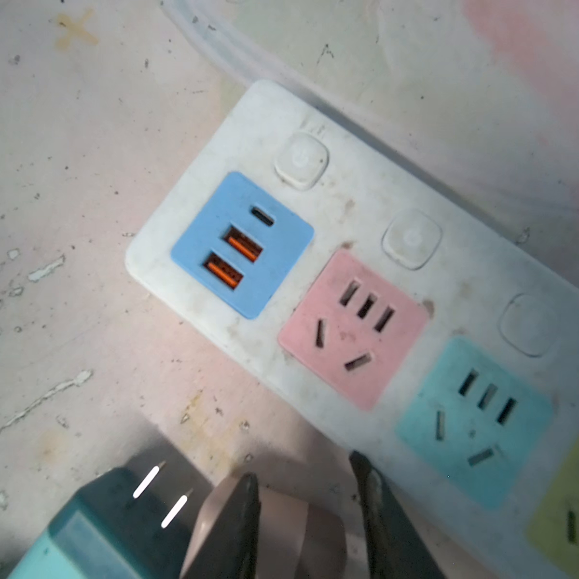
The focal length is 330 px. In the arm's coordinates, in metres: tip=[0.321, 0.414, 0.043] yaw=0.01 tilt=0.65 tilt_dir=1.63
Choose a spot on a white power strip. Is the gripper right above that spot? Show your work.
White power strip: at (518, 342)
Going straight down, the gripper lands at: (308, 459)
Offset right in the picture: about 0.064 m
Offset up in the picture: about 0.039 m
Picture right, in the arm's axes = (cos(yaw), sin(yaw)) = (cos(0.01), sin(0.01)) = (1.000, 0.010)
Picture up, in the arm's axes = (-sin(yaw), cos(yaw)) = (-0.010, 1.000)
Move = offset right * picture right + offset up * picture up = 0.064 * (1.000, 0.010) + 0.039 * (-0.010, 1.000) = (0.064, 0.040) m
New position = tip + move = (0.321, 0.414) + (0.064, 0.040) = (0.385, 0.454) m
Distance to move = sqrt(0.064^2 + 0.040^2) = 0.075 m
Lined up (within 0.02 m)? 0.075 >= 0.02, so no
